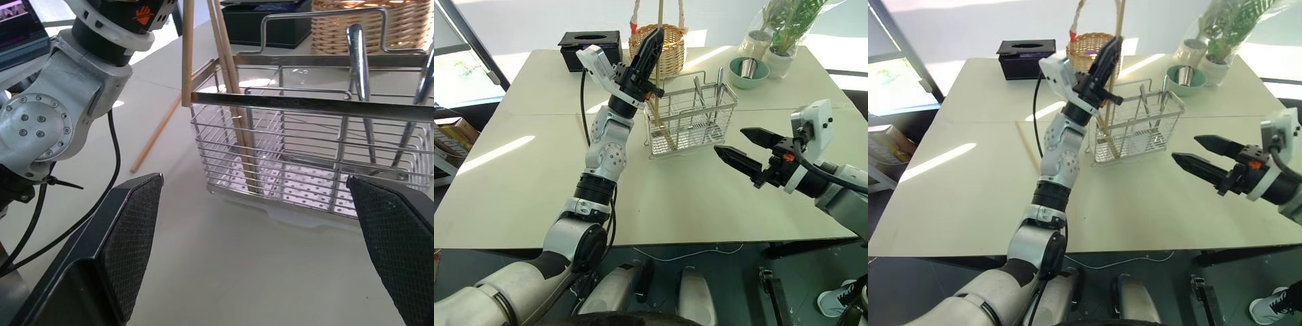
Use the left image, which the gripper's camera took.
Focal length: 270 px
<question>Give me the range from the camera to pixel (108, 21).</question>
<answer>Roughly 184 millimeters.</answer>
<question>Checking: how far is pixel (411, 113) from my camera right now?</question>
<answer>The depth is 150 millimeters.</answer>
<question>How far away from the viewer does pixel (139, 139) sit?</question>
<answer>It's 444 millimeters away.</answer>
